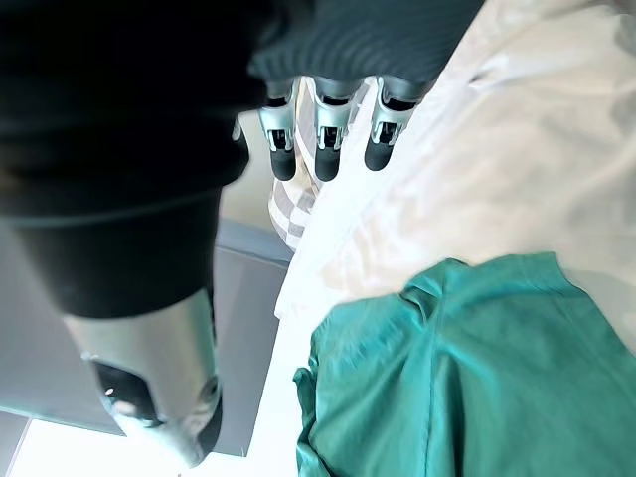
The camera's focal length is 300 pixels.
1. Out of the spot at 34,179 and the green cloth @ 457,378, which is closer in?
The spot at 34,179
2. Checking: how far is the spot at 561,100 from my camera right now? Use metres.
0.186 m
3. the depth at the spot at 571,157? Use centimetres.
17.2 cm
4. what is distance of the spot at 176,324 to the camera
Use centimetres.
6.6 cm
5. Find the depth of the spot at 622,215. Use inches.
5.7 in
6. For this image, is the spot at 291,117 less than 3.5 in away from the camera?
No
